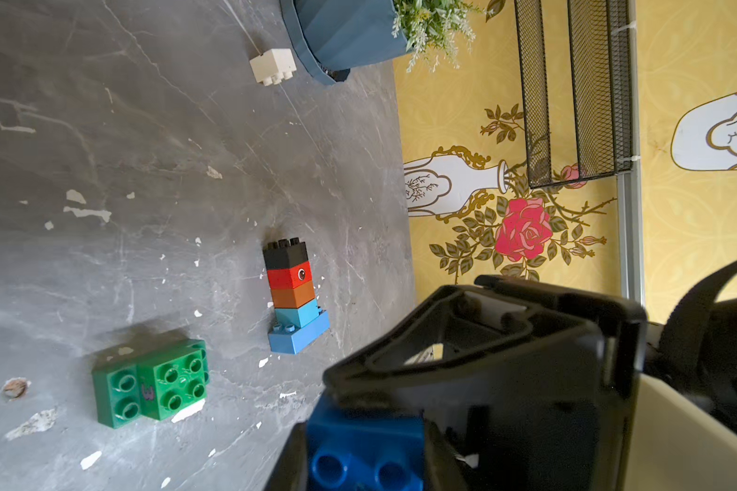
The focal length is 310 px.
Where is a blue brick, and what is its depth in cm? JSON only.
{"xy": [289, 338], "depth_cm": 30.4}
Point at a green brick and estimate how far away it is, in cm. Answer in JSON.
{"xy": [173, 372], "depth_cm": 19.5}
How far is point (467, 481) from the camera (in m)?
0.111
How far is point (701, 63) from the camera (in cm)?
51.5
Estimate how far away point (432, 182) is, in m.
0.740
